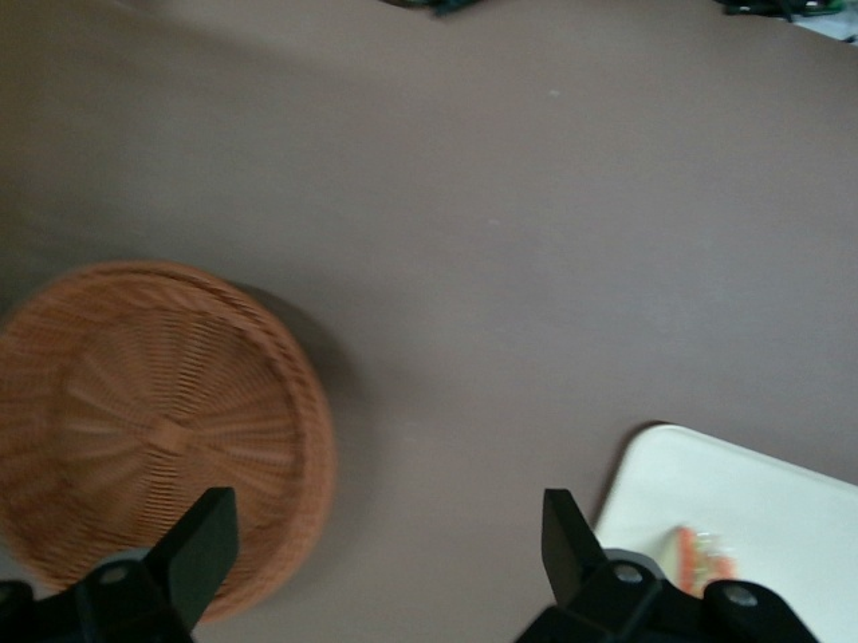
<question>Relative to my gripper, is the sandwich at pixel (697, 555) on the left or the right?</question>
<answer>right</answer>
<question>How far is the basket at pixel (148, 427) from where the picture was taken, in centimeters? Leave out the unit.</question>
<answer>44.0</answer>
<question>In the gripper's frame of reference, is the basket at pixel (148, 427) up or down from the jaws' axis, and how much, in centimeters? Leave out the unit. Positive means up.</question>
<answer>-7.7</answer>
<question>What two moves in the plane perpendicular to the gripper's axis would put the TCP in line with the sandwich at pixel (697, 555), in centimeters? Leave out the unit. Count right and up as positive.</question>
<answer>23.3, -17.7</answer>
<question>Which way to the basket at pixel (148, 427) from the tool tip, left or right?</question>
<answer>left</answer>
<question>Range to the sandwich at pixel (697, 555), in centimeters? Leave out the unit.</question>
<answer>42.7</answer>
